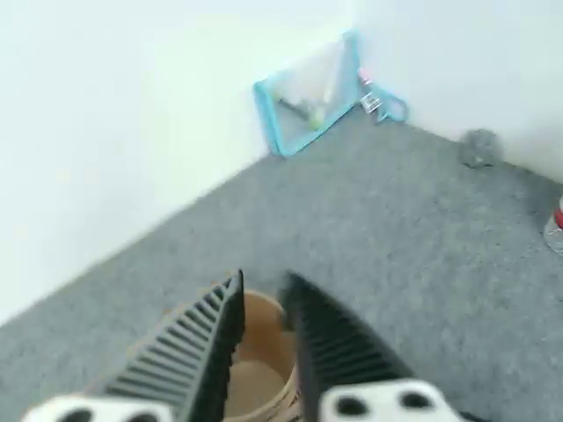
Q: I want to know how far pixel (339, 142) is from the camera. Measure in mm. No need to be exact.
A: ~580 millimetres
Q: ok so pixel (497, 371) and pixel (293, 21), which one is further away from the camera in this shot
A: pixel (293, 21)
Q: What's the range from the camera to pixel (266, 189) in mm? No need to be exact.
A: ~532 millimetres
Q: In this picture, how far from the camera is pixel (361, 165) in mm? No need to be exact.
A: ~546 millimetres
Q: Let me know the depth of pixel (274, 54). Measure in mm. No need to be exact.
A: ~526 millimetres
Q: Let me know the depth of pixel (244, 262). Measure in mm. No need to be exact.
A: ~461 millimetres
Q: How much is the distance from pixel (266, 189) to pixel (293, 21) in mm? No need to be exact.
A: ~222 millimetres
